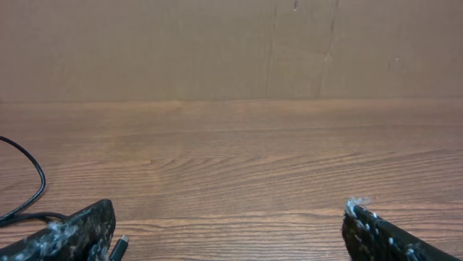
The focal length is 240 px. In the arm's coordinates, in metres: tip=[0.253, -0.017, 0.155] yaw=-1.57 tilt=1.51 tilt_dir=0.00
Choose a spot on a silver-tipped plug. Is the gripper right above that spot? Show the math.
Silver-tipped plug: pixel (119, 243)
Where the gripper would land: below the image
Offset right in the image ≈ -0.120 m
Offset up in the image ≈ 0.095 m
Image right, in the arm's axes = (cos(yaw), sin(yaw)) = (cos(-1.57), sin(-1.57)) = (0.001, -1.000)
Image up, in the arm's axes = (-sin(yaw), cos(yaw)) = (1.000, 0.001)
Move = offset right × image right + offset up × image up = -0.120 × (0.001, -1.000) + 0.095 × (1.000, 0.001) = (0.095, 0.120) m
Goal = tip + move = (0.253, -0.017) + (0.095, 0.120) = (0.348, 0.103) m
Length of the move = √(0.095² + 0.120²) = 0.153 m
Lined up (within 0.02 m)? 0.153 ≥ 0.02, so no
